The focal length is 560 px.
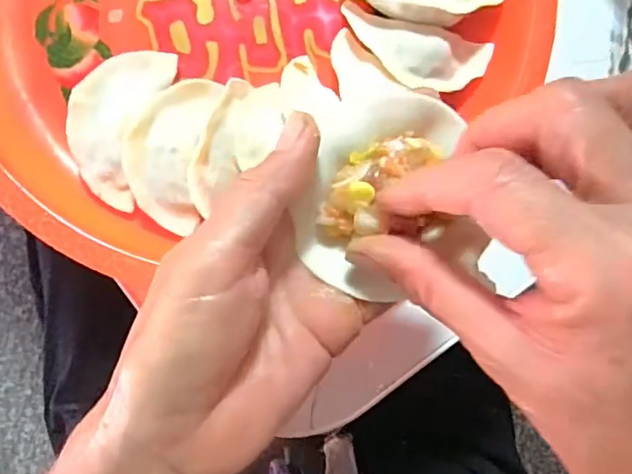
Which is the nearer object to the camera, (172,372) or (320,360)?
(172,372)

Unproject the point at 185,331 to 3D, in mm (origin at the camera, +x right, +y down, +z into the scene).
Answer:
(-40, 29, 170)

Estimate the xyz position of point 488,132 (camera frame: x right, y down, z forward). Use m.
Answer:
(0.051, -0.030, 0.167)

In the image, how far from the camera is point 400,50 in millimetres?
277

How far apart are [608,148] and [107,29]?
0.802 ft

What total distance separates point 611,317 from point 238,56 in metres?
0.222

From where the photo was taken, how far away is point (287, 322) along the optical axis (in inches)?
7.95

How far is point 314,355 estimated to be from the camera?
19.9 centimetres

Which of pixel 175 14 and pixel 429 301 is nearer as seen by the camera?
pixel 429 301

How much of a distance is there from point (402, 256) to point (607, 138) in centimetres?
6.7

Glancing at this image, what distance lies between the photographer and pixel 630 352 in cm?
13.9

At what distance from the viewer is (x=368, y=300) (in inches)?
7.85

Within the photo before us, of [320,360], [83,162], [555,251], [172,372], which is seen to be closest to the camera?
[555,251]

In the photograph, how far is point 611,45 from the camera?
30.8 centimetres

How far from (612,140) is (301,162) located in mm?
92

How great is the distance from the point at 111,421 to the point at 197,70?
0.594ft

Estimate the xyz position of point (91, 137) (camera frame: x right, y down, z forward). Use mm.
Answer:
(-105, -46, 268)

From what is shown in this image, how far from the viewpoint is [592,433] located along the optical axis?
15.2 centimetres

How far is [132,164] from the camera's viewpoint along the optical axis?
0.264 m

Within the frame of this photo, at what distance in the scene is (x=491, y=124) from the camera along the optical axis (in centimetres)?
16.7

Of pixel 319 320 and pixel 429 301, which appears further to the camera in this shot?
pixel 319 320

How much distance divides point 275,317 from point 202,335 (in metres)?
0.036

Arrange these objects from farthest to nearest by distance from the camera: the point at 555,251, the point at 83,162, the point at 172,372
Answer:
the point at 83,162
the point at 172,372
the point at 555,251
